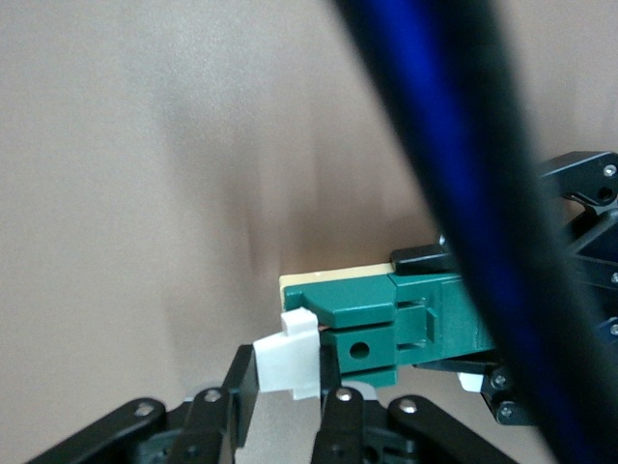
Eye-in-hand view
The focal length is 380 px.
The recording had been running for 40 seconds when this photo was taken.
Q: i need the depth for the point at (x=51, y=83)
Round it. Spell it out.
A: sixteen centimetres
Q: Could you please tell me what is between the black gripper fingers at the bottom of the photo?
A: A small white block-like piece
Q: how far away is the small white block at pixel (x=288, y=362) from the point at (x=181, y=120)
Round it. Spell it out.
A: twelve centimetres
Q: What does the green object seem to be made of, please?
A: The green object seems to be made of moulded plastic.
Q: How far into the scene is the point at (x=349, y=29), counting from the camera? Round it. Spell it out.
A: seventeen centimetres
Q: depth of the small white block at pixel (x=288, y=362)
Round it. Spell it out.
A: fifteen centimetres
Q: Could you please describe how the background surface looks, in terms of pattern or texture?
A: It is a plain greyish-beige surface with soft, blurry darker smudges or reflections.
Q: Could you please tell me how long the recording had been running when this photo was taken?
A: 40 seconds
